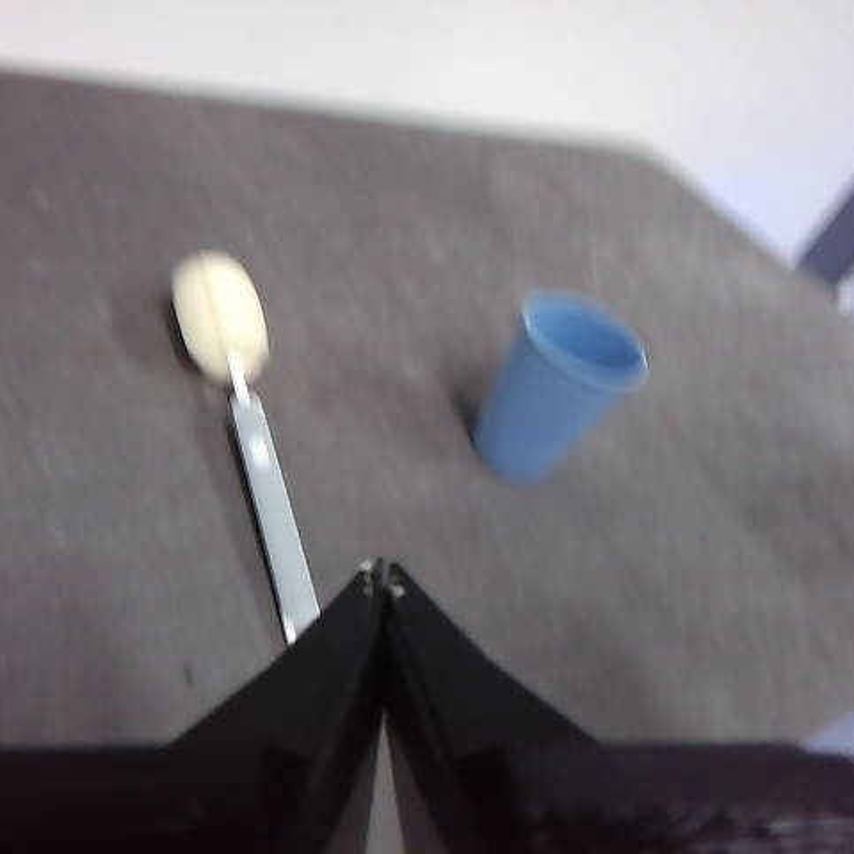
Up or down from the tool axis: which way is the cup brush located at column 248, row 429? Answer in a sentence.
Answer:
Move the gripper down.
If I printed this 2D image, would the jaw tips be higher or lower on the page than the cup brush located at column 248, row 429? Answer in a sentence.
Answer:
In the 2D image, the jaw tips appear lower than the cup brush located at column 248, row 429.
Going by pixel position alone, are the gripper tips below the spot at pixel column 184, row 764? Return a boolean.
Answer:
False.
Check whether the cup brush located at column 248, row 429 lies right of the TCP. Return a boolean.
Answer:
False
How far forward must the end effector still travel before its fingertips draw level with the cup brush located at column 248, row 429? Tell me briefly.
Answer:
12.6 in or so.
